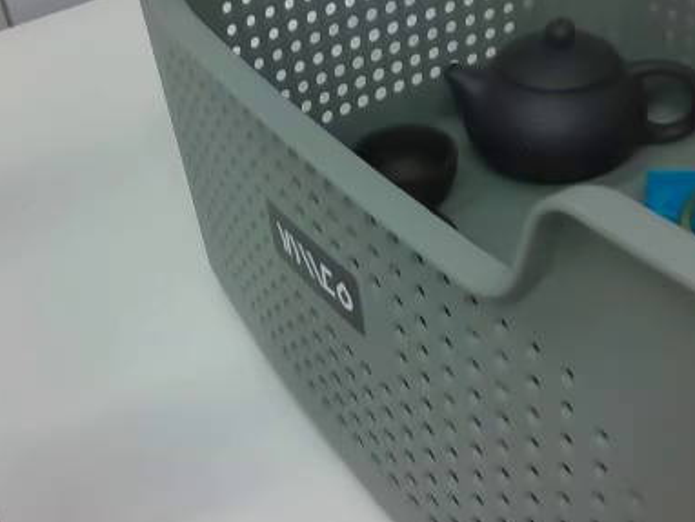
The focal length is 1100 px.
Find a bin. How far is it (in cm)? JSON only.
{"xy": [273, 155], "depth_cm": 32.6}
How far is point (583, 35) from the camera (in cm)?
50.2
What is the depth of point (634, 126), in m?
0.505
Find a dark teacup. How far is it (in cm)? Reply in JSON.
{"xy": [410, 162], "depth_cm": 51.3}
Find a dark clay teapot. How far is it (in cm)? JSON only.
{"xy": [574, 100], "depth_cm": 48.6}
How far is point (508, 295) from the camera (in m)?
0.229
